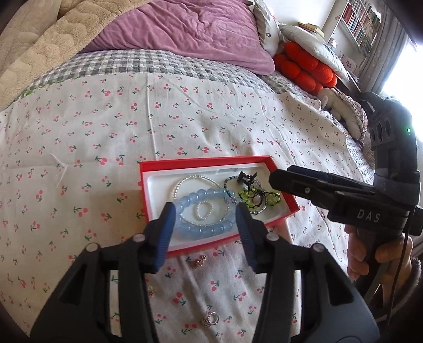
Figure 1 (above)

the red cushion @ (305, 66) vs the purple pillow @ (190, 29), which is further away The red cushion.
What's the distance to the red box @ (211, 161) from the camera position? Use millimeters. ~191 mm.
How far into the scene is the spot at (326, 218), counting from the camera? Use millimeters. ~253 mm.
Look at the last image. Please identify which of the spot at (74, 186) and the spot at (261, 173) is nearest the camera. The spot at (74, 186).
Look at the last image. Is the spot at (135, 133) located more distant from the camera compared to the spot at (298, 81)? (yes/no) No.
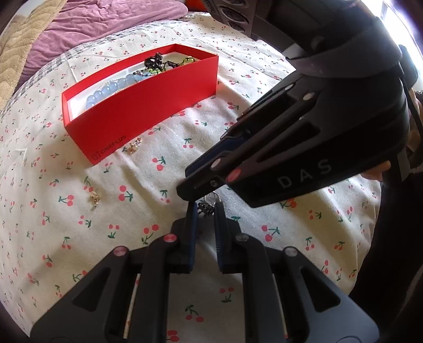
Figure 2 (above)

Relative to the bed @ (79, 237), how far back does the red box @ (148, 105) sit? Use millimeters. ~48 mm.
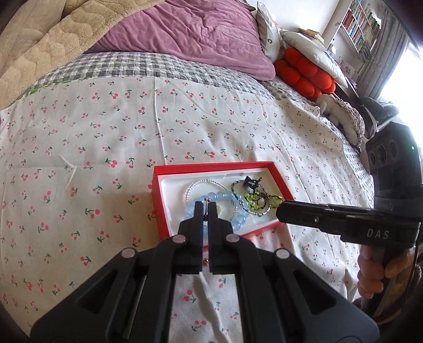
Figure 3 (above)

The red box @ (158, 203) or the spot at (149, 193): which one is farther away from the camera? The spot at (149, 193).
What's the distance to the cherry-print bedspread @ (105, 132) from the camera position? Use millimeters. ~219 mm.
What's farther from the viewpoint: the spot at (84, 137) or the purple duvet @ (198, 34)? The purple duvet @ (198, 34).
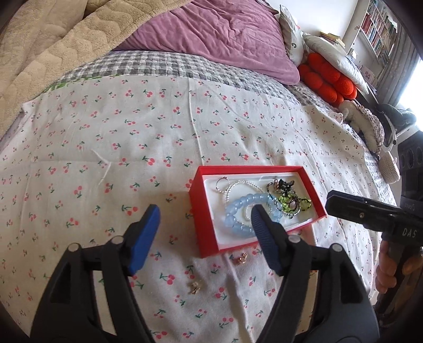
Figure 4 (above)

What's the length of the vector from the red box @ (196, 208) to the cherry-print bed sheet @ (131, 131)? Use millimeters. ~153 mm.
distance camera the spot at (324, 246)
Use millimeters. ~211 mm.
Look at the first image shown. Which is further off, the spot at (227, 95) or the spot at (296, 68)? The spot at (296, 68).
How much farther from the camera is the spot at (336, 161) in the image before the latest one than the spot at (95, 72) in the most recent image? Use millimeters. 152 mm.
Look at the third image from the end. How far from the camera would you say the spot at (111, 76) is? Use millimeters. ~162 mm.
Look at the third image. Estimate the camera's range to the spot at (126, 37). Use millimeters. ~341 mm.
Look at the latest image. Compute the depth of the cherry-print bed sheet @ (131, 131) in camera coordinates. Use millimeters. ~230 mm.
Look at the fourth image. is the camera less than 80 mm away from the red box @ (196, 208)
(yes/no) No.
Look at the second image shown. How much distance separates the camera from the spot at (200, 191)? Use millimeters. ~107 mm.
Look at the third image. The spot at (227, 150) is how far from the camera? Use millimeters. ~295 mm.
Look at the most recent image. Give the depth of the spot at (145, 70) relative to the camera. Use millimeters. ~294 mm.
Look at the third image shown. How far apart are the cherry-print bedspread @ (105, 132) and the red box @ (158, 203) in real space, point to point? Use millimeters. ~156 mm.
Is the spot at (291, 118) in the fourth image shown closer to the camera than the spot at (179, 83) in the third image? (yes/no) No.
